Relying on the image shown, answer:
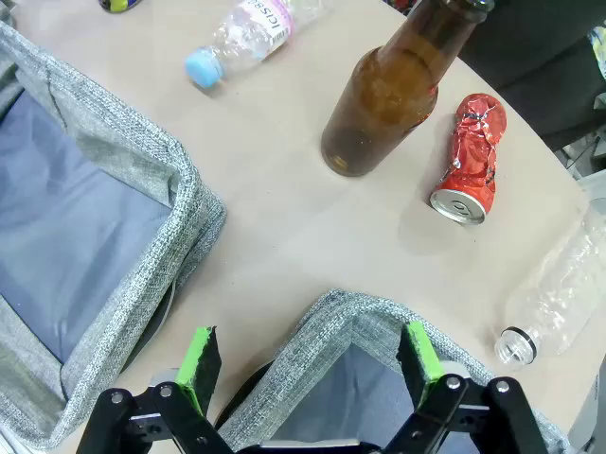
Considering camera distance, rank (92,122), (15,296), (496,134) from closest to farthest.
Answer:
(92,122)
(15,296)
(496,134)

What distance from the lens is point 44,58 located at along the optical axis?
14.6 cm

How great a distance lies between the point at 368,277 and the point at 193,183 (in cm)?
17.0

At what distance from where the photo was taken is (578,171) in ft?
4.369

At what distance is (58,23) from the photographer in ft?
0.878

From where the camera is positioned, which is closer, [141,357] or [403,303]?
[141,357]

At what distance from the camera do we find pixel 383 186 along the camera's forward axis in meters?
0.290

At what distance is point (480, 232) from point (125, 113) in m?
0.307

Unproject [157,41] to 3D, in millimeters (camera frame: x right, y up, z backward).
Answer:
(-145, 192, -281)

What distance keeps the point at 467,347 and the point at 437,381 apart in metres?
0.223

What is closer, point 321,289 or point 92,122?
point 92,122

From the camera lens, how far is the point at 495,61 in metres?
0.555

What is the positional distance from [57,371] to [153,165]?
19.2 centimetres

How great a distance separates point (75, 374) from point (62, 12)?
39.5cm

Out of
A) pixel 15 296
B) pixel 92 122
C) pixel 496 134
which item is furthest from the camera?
pixel 496 134

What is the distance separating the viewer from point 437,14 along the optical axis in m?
0.125

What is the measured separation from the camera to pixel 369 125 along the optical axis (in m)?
0.206

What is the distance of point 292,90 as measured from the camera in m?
0.292

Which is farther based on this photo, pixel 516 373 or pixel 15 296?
pixel 516 373

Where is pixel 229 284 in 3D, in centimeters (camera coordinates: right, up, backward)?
(-5.7, -3.9, -25.9)

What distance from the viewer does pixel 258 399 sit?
173mm

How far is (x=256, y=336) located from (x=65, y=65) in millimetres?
232

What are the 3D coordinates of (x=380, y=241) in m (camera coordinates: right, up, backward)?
(0.064, -0.007, -0.282)
